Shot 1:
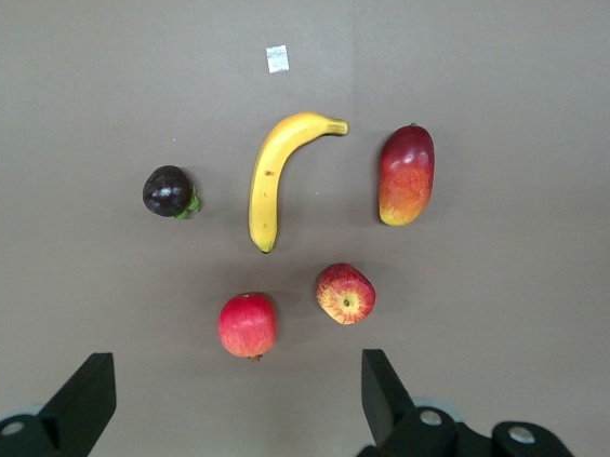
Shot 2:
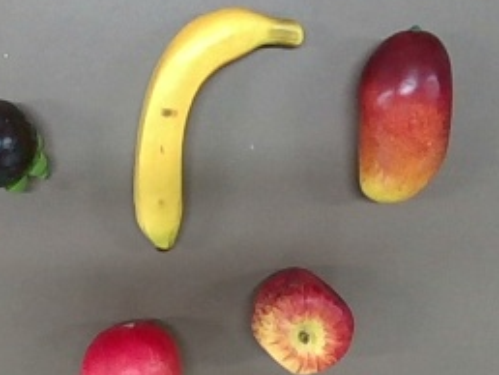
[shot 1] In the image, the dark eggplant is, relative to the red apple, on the left.
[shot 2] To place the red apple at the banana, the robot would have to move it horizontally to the left in the image.
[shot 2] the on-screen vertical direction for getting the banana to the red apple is down
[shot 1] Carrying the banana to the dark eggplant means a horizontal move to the left in the frame.
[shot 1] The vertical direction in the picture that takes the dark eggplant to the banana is up.
